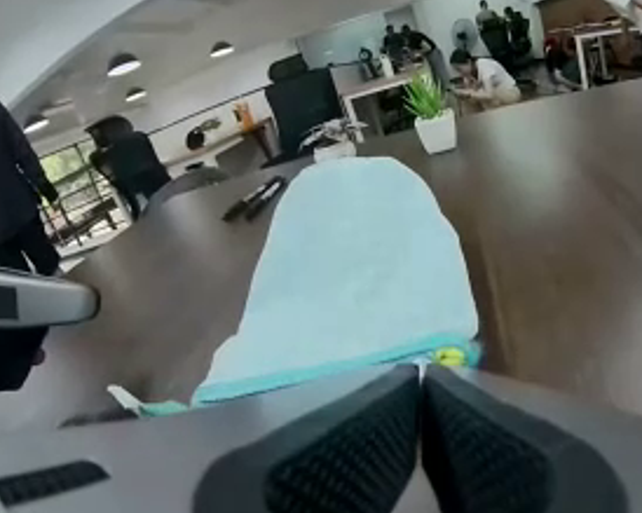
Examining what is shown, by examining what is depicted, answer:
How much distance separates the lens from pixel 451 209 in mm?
288

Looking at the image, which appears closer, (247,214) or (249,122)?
(247,214)

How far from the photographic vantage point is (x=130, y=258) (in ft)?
1.784

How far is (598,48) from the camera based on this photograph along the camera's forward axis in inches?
112.23

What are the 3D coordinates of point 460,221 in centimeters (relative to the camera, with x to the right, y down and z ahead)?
(10.9, -2.6, 26.4)

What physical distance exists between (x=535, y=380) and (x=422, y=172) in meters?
0.304

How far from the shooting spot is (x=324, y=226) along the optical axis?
26.0 centimetres

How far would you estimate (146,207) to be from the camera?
1863 millimetres

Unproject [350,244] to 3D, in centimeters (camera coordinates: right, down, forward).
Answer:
(2.0, -0.8, 24.4)

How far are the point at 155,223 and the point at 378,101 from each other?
150.31 inches

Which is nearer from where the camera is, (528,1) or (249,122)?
(249,122)

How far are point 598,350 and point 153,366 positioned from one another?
0.281 metres

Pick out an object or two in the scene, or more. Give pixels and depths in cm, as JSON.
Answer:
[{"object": "pouch", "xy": [350, 258], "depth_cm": 23.8}]

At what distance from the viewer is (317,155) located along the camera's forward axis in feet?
1.657

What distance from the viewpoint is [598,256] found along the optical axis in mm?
163

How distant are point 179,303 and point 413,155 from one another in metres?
0.335

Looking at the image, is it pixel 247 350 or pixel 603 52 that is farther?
pixel 603 52

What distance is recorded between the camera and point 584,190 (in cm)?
22.2
